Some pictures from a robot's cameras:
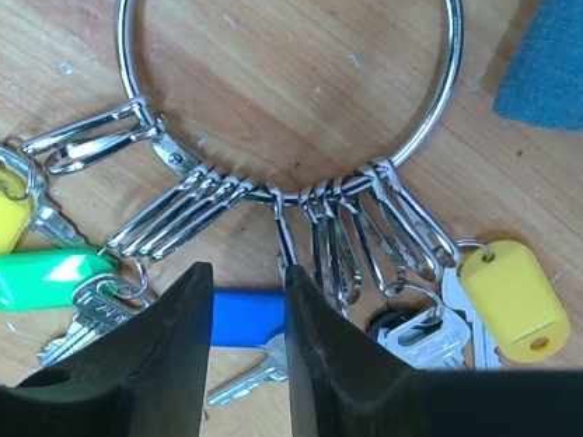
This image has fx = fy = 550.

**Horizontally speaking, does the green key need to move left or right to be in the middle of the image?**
right

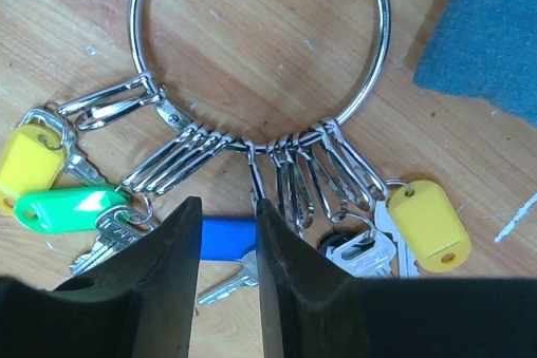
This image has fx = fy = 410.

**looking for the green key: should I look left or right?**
left

